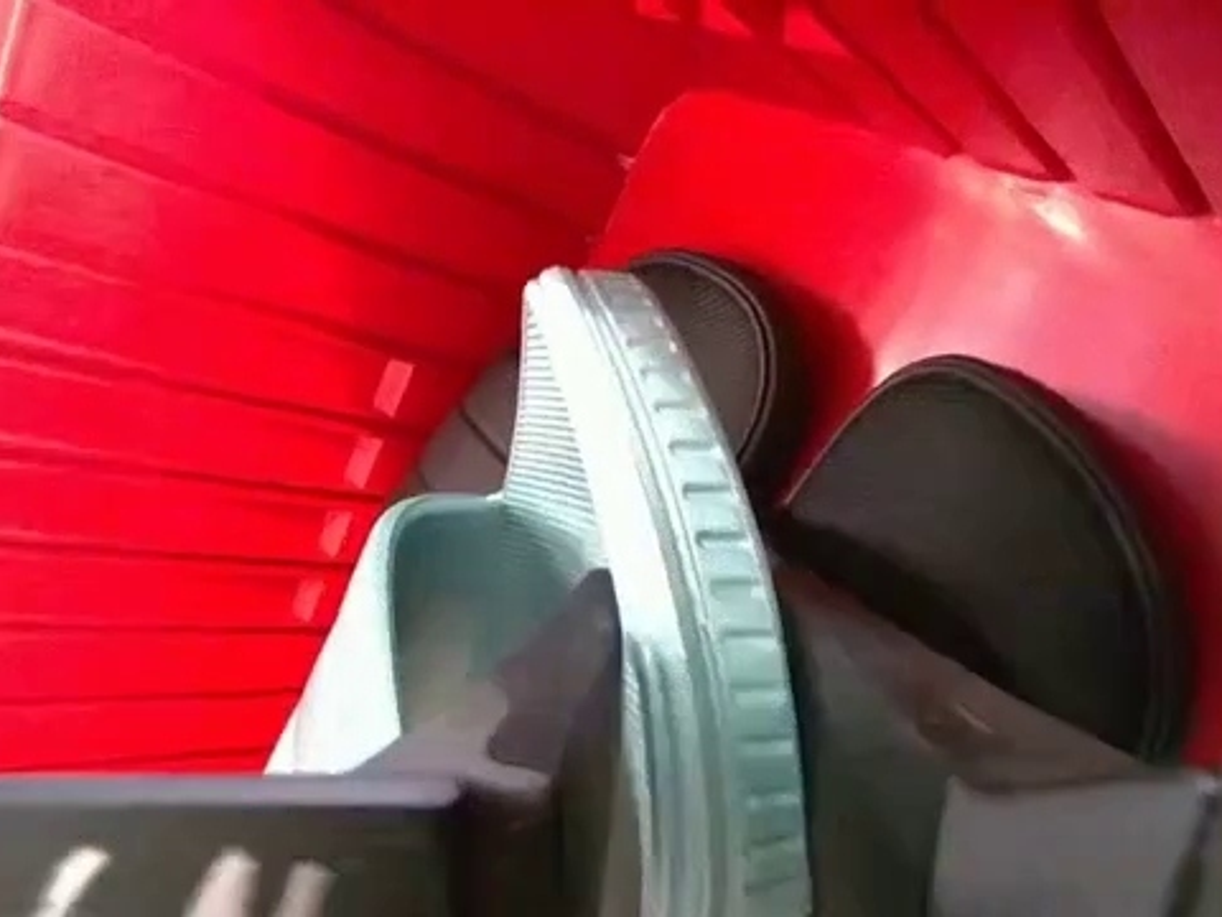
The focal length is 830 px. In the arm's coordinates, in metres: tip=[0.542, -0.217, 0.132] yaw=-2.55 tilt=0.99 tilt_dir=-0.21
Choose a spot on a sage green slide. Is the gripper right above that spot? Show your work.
Sage green slide: at (635, 510)
Where the gripper would land: (983, 638)
Offset right in the picture ~ 0.005 m (as if seen from straight overhead; perspective puts the point's pixel left of the landing spot)
Offset up in the picture ~ 0.009 m
Picture right, in the arm's axes = (cos(yaw), sin(yaw)) = (cos(-2.55), sin(-2.55)) = (-0.830, -0.558)
Picture up, in the arm's axes = (-sin(yaw), cos(yaw)) = (0.558, -0.830)
Move = offset right * picture right + offset up * picture up = 0.005 * (-0.830, -0.558) + 0.009 * (0.558, -0.830) = (0.001, -0.010) m
New position = tip + move = (0.542, -0.217) + (0.001, -0.010) = (0.543, -0.227) m
Length of the move = sqrt(0.001**2 + (-0.010)**2) = 0.010 m
Lined up (within 0.02 m)? 0.010 < 0.02, so yes
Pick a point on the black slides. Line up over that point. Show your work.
Black slides: at (991, 561)
Where the gripper would land: (983, 638)
Offset right in the picture ~ 0.003 m
Offset up in the picture ~ 0.015 m
Picture right, in the arm's axes = (cos(yaw), sin(yaw)) = (cos(-2.55), sin(-2.55)) = (-0.830, -0.558)
Picture up, in the arm's axes = (-sin(yaw), cos(yaw)) = (0.558, -0.830)
Move = offset right * picture right + offset up * picture up = 0.003 * (-0.830, -0.558) + 0.015 * (0.558, -0.830) = (0.006, -0.014) m
New position = tip + move = (0.542, -0.217) + (0.006, -0.014) = (0.548, -0.231) m
Length of the move = sqrt(0.006**2 + (-0.014)**2) = 0.015 m
Lined up to begin with (within 0.02 m)? 0.015 < 0.02, so yes
